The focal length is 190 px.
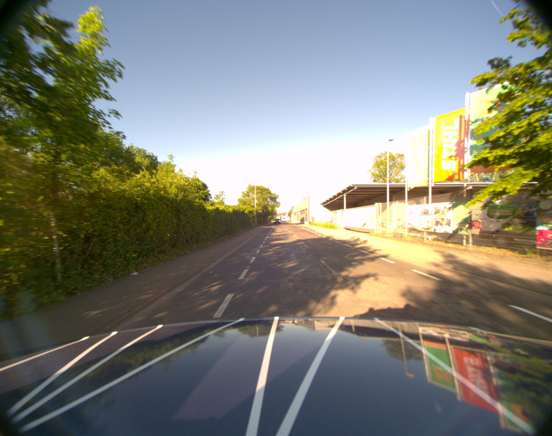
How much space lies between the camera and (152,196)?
261 inches

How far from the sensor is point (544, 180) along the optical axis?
620 centimetres

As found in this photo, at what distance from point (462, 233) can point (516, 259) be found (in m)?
1.93

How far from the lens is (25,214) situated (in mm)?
3803

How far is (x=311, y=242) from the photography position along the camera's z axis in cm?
1381

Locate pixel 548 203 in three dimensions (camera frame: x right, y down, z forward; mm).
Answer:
(7683, -470, 5495)

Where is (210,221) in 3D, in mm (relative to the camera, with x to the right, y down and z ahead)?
(-4038, 61, 11805)

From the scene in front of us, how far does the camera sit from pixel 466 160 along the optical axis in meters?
8.66

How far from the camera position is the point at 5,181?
3.23 m

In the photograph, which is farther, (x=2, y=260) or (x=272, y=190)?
(x=272, y=190)

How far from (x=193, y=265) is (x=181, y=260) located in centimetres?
140

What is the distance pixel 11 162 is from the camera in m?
3.38

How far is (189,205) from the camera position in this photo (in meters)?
9.09

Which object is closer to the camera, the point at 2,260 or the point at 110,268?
the point at 2,260

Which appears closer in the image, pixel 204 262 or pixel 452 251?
pixel 204 262

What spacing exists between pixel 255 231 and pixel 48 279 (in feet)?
68.9

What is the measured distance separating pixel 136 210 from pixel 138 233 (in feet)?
2.58

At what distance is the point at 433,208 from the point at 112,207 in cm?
1358

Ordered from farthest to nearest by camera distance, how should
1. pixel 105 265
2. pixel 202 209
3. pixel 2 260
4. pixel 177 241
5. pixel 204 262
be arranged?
1. pixel 202 209
2. pixel 177 241
3. pixel 204 262
4. pixel 105 265
5. pixel 2 260

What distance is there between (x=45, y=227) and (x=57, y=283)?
1.17m

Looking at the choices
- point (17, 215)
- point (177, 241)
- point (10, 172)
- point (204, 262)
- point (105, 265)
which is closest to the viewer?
point (10, 172)

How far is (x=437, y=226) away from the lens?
9.84 meters

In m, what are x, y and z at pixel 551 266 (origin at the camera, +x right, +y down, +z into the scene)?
(8.29, 1.40, 5.86)
